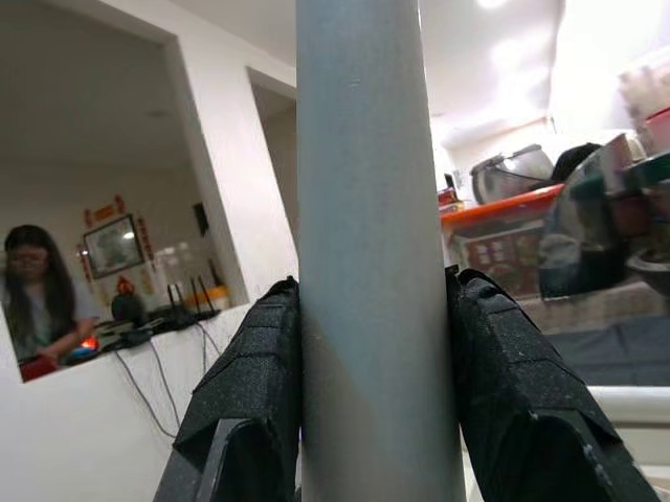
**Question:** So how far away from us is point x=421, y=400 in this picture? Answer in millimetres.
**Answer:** around 79 millimetres

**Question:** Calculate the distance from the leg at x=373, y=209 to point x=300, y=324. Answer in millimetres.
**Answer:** around 27 millimetres

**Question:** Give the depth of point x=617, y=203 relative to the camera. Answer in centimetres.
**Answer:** around 104.5 centimetres

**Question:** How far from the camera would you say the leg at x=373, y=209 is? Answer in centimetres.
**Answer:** around 8.2 centimetres

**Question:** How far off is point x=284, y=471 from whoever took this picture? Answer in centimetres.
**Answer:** around 6.5 centimetres

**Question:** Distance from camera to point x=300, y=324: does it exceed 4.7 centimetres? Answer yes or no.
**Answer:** yes

